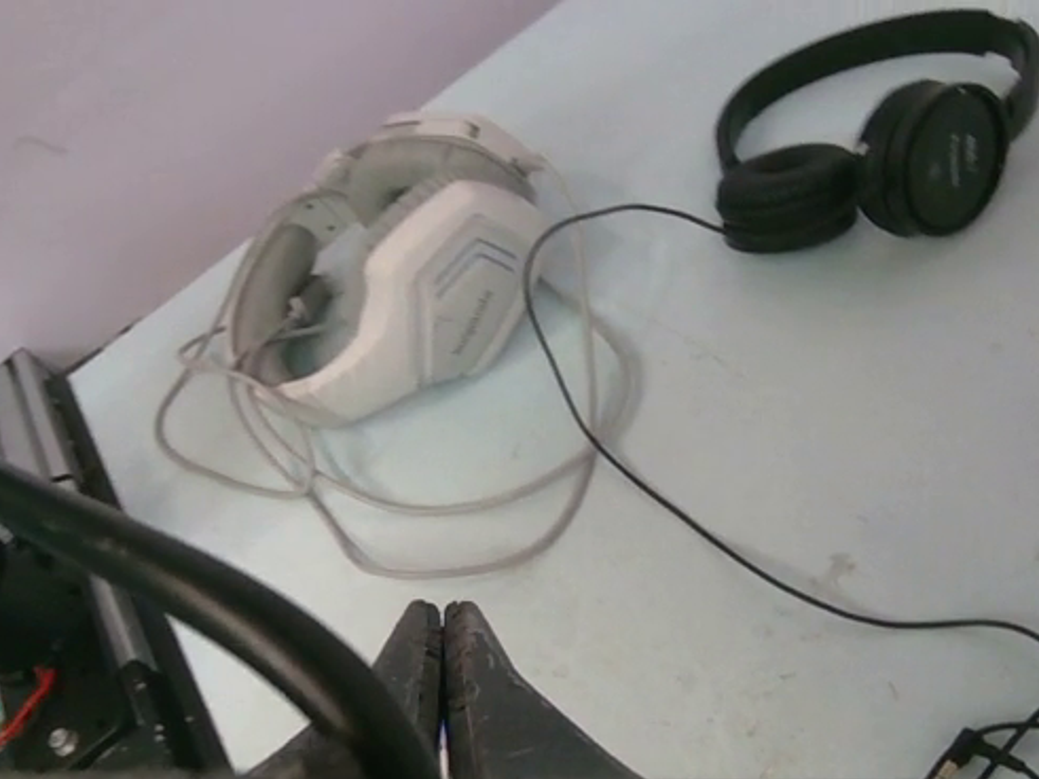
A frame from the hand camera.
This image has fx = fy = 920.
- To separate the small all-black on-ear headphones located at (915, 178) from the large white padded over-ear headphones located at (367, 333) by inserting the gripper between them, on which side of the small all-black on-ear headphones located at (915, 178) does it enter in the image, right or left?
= left
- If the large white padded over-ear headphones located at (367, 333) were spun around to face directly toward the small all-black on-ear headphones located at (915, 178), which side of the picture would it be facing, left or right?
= right
